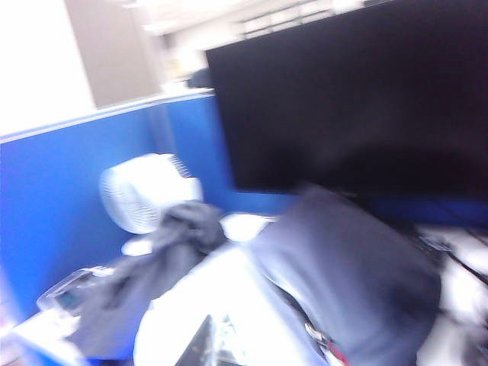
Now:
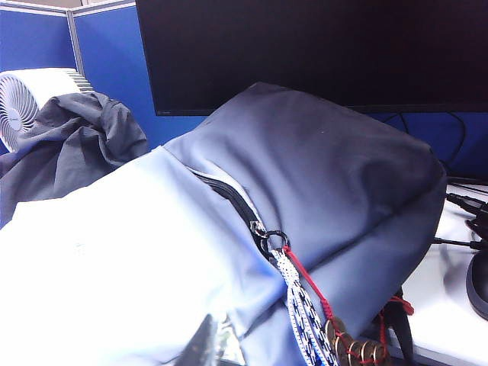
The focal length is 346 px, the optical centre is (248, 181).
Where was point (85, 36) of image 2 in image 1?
[172, 118]
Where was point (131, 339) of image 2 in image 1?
out of view
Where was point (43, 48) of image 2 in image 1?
[142, 135]
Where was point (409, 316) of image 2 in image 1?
out of view
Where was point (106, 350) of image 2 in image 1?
out of view
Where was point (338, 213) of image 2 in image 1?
[369, 325]
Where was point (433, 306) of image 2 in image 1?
out of view
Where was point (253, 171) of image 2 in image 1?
[311, 286]
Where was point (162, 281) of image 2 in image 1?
out of view
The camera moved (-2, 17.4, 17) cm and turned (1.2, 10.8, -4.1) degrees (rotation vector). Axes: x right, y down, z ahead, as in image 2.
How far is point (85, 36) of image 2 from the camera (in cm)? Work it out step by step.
Match in image 1: (172, 118)
Lens distortion: small
With the camera's turn undone = (172, 118) rotated by (-1.2, -10.8, 4.1) degrees = (105, 114)
Disparity in y = 114 - 36 = 78 px
Pixels from centre = 114 - 181 = -67 px
Depth = (focal length · move down - pixels from centre · move ahead) / disparity = (346 · 17.4 - (-67) · 17) / 78 = (6020.4 - (-1139)) / 78 = 7159.4 / 78 = 91.8 cm
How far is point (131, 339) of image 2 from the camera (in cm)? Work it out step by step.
Match in image 1: out of view, so can't triangulate
Depth by eye ≈ 26.3 cm
